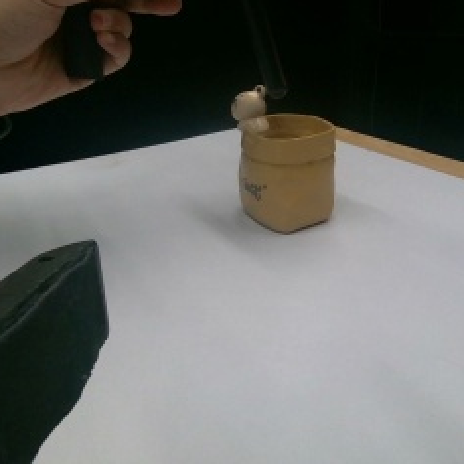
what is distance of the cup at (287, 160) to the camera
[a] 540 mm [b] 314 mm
b
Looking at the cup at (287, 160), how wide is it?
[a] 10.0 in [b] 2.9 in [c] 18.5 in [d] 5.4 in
b
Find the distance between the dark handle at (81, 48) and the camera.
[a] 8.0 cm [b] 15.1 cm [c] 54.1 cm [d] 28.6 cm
d
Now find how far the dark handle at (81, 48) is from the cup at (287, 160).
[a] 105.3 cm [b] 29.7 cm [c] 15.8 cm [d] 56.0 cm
c
